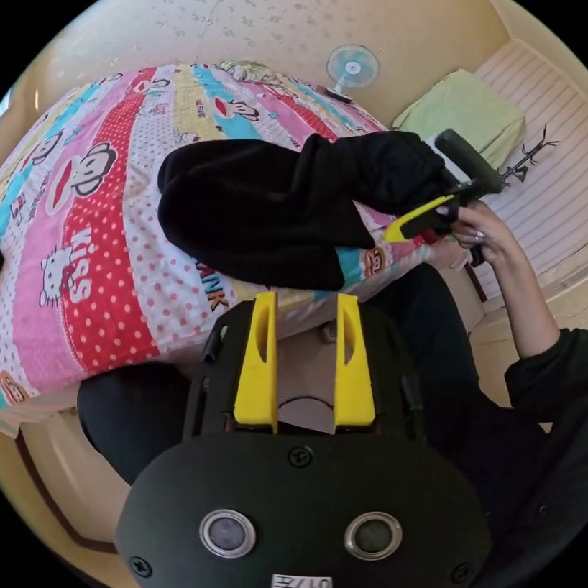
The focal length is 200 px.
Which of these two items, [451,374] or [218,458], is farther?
[451,374]

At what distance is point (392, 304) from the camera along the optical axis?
0.496 m

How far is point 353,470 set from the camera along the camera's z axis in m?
0.040

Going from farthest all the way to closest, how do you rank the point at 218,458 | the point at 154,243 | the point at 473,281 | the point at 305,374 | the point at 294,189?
the point at 473,281, the point at 305,374, the point at 294,189, the point at 154,243, the point at 218,458

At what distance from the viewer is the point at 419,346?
390mm

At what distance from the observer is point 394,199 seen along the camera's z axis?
1.440ft

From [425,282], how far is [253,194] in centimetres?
45.9

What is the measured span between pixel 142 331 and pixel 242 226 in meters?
0.195

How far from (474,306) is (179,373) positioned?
2767mm

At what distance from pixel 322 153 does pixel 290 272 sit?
0.257 metres

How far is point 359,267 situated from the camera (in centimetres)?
36.6

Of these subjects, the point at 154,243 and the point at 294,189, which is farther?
the point at 294,189

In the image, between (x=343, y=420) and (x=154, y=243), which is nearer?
(x=343, y=420)

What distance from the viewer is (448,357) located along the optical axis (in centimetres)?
33.6

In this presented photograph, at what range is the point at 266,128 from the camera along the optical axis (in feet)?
1.645

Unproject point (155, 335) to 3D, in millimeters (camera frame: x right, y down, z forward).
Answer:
(-167, 48, 210)

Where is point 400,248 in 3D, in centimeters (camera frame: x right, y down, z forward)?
(25.1, -11.1, 43.4)

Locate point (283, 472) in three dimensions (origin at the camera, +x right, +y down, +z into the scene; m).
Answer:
(-0.004, 0.047, 0.041)

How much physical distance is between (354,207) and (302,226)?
15.0 centimetres

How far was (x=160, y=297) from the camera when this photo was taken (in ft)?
0.711

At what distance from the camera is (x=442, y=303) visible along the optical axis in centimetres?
41.1

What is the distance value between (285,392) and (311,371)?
0.514 feet

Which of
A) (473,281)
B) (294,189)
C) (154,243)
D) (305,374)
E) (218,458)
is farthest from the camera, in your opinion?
(473,281)
